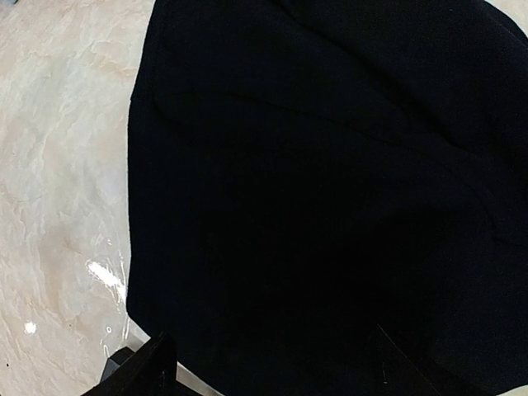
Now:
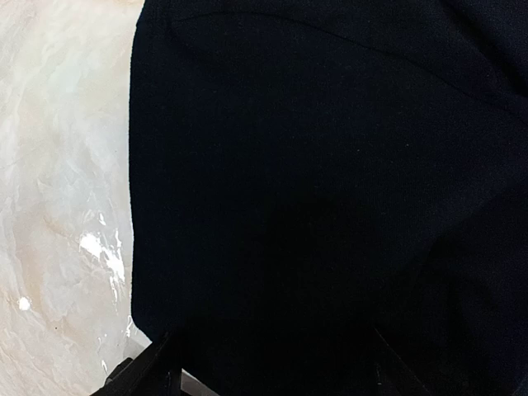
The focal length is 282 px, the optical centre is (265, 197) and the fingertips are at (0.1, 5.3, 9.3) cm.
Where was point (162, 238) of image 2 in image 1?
[150, 255]
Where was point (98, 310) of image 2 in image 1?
[104, 309]
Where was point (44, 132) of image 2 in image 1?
[65, 175]
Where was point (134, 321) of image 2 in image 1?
[130, 315]
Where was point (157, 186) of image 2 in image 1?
[147, 218]
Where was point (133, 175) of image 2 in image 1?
[131, 209]
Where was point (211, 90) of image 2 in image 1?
[183, 150]
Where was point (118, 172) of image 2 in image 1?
[121, 207]
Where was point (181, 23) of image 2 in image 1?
[161, 98]
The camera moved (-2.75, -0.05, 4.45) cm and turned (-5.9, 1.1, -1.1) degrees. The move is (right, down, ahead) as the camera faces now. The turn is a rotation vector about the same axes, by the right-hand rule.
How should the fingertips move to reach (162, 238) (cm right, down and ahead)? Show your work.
In image 1: (150, 255)
Lens distortion: too large to triangulate
Depth: about 10.6 cm
Right of the camera: about -4.1 cm
Down from the camera: about 1.6 cm
Offset = (right, down, depth) - fingertips = (-4.1, 1.6, 10.6) - (0.1, 5.3, 9.3) = (-4.2, -3.7, 1.3) cm
Would closing now pinch that exact spot? no
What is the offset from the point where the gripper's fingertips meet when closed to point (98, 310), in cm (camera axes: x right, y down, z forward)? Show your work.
In image 1: (104, 309)
Lens distortion: too large to triangulate
Depth: about 11.5 cm
Right of the camera: about -8.3 cm
Down from the camera: about 5.6 cm
Offset = (right, down, depth) - fingertips = (-8.3, 5.6, 11.5) - (0.1, 5.3, 9.3) = (-8.4, 0.3, 2.2) cm
Would closing now pinch that exact spot? no
